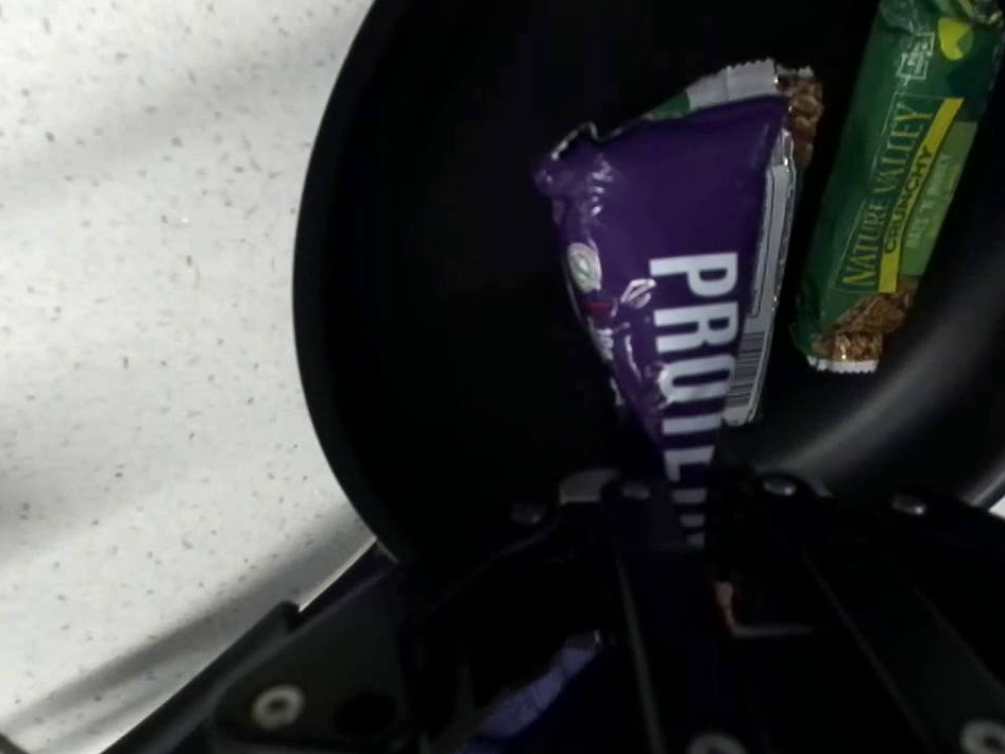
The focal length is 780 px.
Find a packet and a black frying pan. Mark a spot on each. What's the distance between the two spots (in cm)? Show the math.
Packet: pixel (938, 38), depth ≈ 23.3 cm
Black frying pan: pixel (447, 362), depth ≈ 26.1 cm
Offset in the image plane ≈ 17.8 cm
Depth offset = 26.1 − 23.3 = 2.8 cm
Distance = √(offset in the image plane² + depth offset²) = √(17.8² + 2.8²) = 18.0 cm
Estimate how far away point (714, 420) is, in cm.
14.6
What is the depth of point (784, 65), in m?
0.247
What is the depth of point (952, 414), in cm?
31.1
